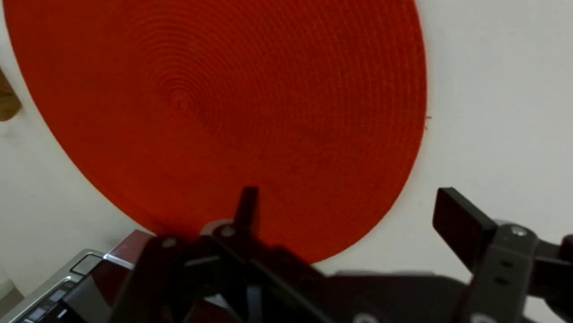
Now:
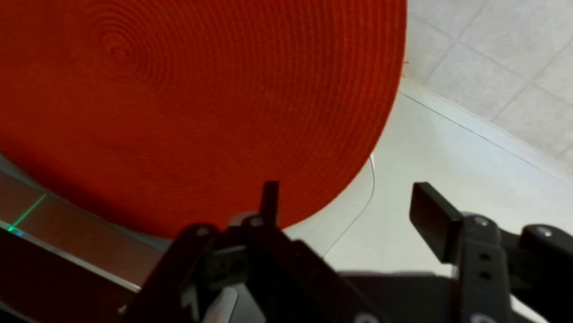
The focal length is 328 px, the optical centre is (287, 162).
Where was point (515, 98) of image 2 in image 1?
out of view
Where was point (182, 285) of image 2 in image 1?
on the gripper
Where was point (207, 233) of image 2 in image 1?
on the gripper
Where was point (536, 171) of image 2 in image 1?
out of view
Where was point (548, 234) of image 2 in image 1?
on the gripper
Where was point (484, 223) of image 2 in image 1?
on the gripper
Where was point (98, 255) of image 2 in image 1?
out of view
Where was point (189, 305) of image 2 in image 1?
on the gripper
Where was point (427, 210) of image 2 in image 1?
on the gripper
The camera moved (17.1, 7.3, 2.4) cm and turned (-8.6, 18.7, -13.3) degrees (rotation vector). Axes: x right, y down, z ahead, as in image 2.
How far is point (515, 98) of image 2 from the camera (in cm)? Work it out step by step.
Match in image 1: out of view, so can't triangulate
Depth by eye ~ 86.1 cm
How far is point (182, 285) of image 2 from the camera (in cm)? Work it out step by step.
Match in image 1: it moves with the camera, so can't triangulate
Depth by eye ~ 8.8 cm
